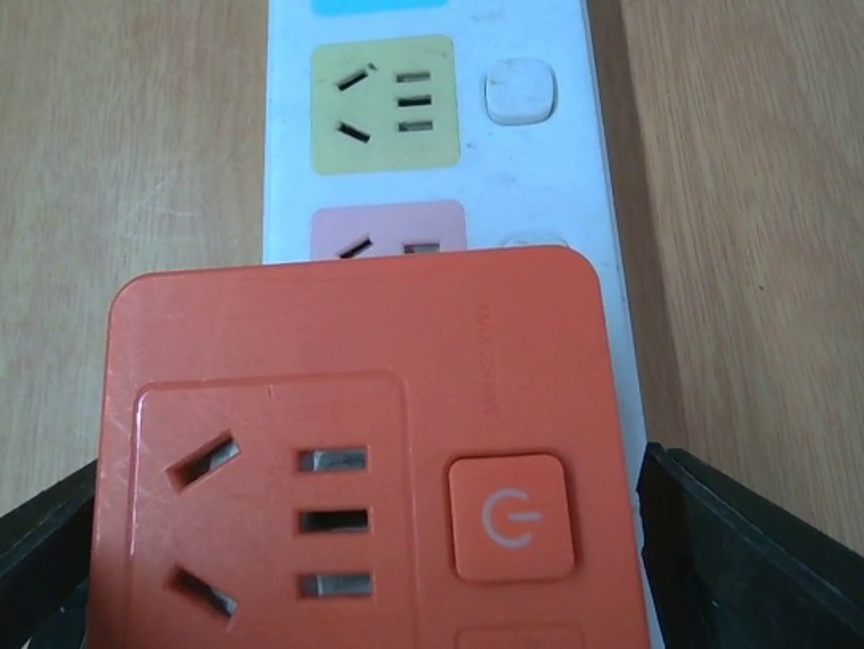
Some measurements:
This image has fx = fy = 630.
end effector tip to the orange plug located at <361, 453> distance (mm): 30
